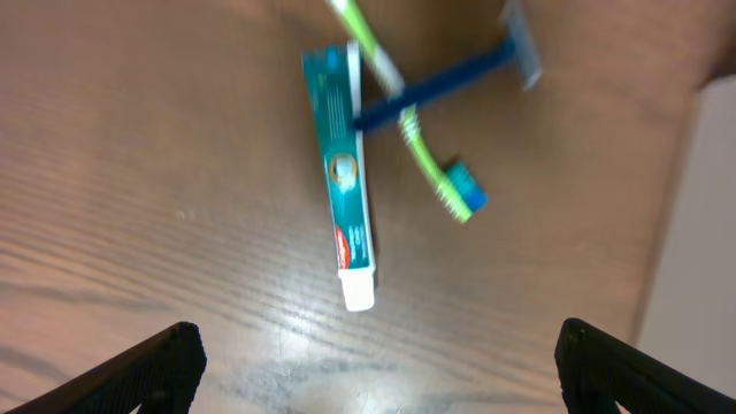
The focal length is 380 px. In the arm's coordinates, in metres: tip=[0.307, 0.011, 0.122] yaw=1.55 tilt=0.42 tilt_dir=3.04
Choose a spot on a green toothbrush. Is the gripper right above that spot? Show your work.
Green toothbrush: at (458, 206)
Spot straight below the gripper: (360, 261)
Offset right in the picture ≈ 0.056 m
Offset up in the picture ≈ 0.031 m
Picture right, in the arm's axes = (cos(yaw), sin(yaw)) = (cos(1.55), sin(1.55)) = (0.021, 1.000)
Picture up, in the arm's axes = (-sin(yaw), cos(yaw)) = (-1.000, 0.021)
Move = offset right × picture right + offset up × picture up = 0.056 × (0.021, 1.000) + 0.031 × (-1.000, 0.021) = (-0.030, 0.057) m
Target = tip + move = (0.307, 0.011) + (-0.030, 0.057) = (0.277, 0.068) m
Length of the move = √((-0.030)² + 0.057²) = 0.064 m
Lined up (within 0.02 m)? 0.064 ≥ 0.02, so no
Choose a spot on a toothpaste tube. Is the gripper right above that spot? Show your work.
Toothpaste tube: at (330, 64)
Spot straight below the gripper: (360, 261)
Offset right in the picture ≈ -0.018 m
Offset up in the picture ≈ 0.111 m
Picture right, in the arm's axes = (cos(yaw), sin(yaw)) = (cos(1.55), sin(1.55)) = (0.021, 1.000)
Picture up, in the arm's axes = (-sin(yaw), cos(yaw)) = (-1.000, 0.021)
Move = offset right × picture right + offset up × picture up = -0.018 × (0.021, 1.000) + 0.111 × (-1.000, 0.021) = (-0.111, -0.016) m
Target = tip + move = (0.307, 0.011) + (-0.111, -0.016) = (0.196, -0.005) m
Length of the move = √((-0.111)² + (-0.016)²) = 0.112 m
Lined up (within 0.02 m)? 0.112 ≥ 0.02, so no
